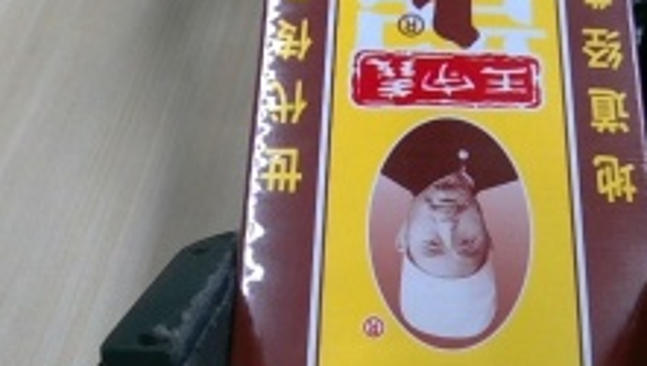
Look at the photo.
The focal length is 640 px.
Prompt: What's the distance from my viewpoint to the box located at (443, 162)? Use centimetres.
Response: 8.4

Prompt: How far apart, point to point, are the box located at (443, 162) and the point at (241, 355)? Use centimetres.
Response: 3.6

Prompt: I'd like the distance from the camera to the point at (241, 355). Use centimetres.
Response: 7.8

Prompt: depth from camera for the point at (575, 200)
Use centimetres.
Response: 8.0

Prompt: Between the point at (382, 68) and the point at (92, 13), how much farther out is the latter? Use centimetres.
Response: 15.1

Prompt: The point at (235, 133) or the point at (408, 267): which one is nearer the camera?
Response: point at (408, 267)

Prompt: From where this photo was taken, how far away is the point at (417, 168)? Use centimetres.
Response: 8.4

